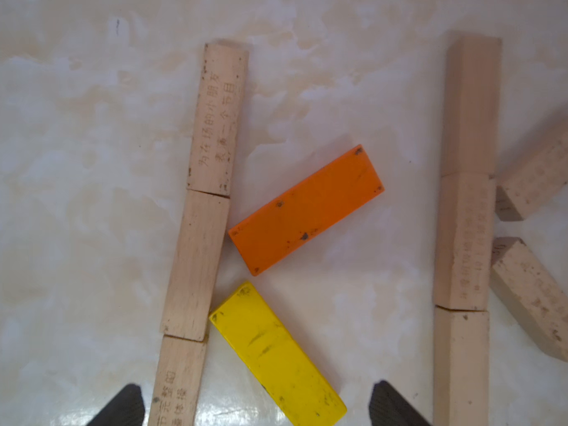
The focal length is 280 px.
Scanning the image left to right, which of the orange block at (344,183) or the yellow block at (245,320) would the arm reach last?
A: the orange block B: the yellow block
A
Which direction, right or left, should a viewer glance to move from the yellow block at (245,320) over to the orange block at (344,183) in this picture?
A: left B: right
B
